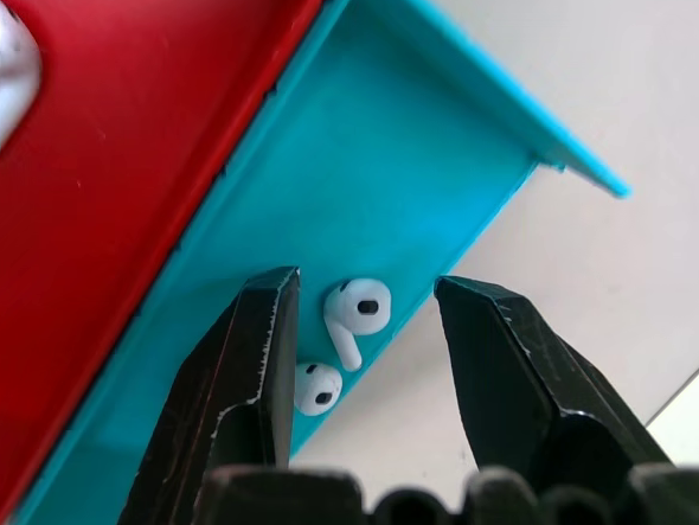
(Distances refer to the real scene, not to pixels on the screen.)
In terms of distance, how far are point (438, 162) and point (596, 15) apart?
47 millimetres

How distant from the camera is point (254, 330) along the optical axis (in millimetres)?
71

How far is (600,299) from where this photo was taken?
0.149 m

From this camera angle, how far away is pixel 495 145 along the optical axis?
11.9cm

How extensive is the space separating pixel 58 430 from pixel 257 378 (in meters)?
0.061

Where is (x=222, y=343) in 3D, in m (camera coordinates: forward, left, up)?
(0.069, 0.019, -0.012)

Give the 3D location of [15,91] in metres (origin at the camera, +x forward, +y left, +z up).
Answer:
(0.085, 0.063, 0.032)

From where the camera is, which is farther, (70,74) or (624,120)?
(624,120)

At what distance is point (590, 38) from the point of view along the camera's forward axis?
107 mm

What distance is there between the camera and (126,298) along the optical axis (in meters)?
0.093

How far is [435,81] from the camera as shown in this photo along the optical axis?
104 mm

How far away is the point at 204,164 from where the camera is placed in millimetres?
90

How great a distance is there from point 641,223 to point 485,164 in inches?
2.21

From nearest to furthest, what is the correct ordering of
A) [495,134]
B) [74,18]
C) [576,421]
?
1. [576,421]
2. [74,18]
3. [495,134]

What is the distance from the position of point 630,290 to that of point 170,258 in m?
0.140

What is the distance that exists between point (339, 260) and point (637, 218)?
9.0 centimetres

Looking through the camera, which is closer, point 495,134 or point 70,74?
point 70,74

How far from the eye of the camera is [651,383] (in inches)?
6.97

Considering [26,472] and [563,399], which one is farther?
[26,472]

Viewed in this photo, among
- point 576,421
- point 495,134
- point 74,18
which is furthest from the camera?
point 495,134

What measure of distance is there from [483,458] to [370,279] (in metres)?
0.056

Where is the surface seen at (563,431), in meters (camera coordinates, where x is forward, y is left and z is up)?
(0.064, -0.029, -0.023)

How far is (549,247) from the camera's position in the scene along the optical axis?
13.3 cm
